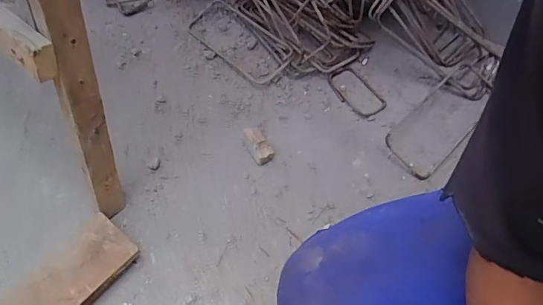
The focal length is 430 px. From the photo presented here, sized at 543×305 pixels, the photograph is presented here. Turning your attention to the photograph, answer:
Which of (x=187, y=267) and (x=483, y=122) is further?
(x=187, y=267)

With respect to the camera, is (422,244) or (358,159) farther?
(358,159)

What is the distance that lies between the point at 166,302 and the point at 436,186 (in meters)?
0.553

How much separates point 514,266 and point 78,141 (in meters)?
0.616

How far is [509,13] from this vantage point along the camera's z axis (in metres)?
0.951

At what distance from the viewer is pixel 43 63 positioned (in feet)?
1.882

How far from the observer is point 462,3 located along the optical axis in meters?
1.028

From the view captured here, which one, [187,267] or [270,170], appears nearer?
[187,267]

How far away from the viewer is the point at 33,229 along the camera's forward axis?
0.823 m

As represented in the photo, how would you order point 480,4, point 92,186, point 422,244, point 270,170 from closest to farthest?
1. point 422,244
2. point 92,186
3. point 270,170
4. point 480,4

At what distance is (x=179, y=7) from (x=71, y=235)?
0.667 metres

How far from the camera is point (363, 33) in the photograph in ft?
3.433

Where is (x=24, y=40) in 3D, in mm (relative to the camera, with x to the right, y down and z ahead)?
(-316, -143, 557)

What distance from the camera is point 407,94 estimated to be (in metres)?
0.978

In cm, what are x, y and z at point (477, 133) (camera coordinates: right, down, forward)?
(15.5, -1.4, 32.7)

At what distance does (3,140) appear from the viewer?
0.937 metres

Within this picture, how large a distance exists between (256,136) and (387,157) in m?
0.273

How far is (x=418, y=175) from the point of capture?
87.4cm

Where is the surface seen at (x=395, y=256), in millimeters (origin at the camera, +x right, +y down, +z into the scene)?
(139, 117, 489)

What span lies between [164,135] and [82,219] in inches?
9.50

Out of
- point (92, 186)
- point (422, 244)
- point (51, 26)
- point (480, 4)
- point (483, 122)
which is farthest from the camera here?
point (480, 4)

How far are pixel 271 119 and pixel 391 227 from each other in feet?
1.625

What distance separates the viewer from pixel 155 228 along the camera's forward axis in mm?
824
